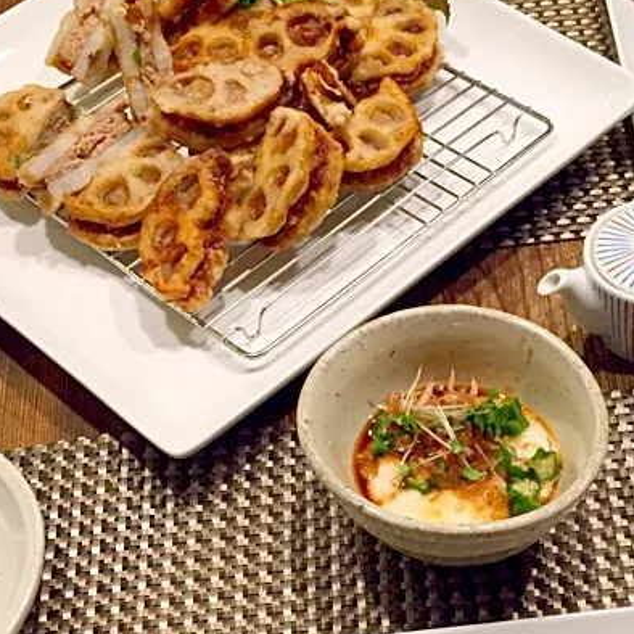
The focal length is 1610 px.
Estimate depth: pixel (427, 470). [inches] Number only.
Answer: 24.2
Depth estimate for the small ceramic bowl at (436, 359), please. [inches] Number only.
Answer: 24.9
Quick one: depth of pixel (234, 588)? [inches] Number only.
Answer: 24.6
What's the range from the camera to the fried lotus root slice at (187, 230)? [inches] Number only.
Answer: 27.1
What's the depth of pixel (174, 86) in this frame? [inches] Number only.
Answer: 28.6
